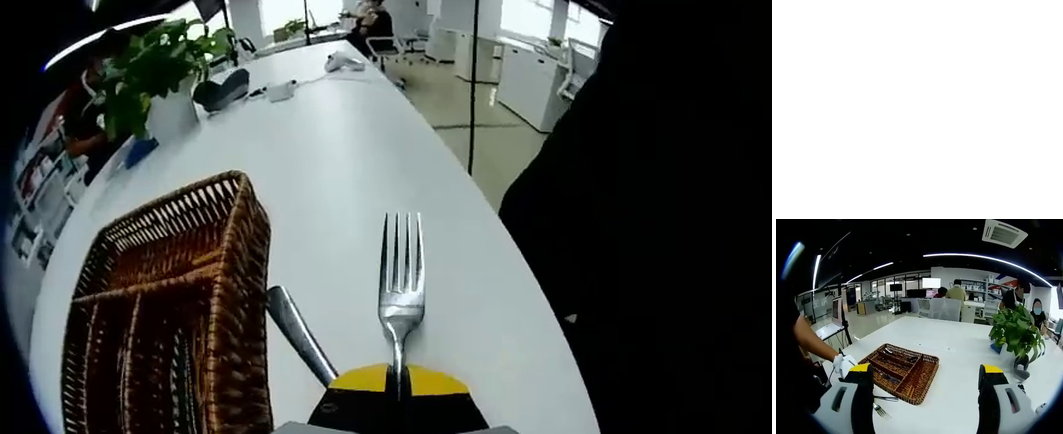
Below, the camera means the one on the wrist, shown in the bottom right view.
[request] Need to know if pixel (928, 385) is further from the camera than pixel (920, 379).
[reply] No
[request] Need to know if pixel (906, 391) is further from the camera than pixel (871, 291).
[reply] No
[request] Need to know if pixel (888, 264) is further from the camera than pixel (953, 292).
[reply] Yes
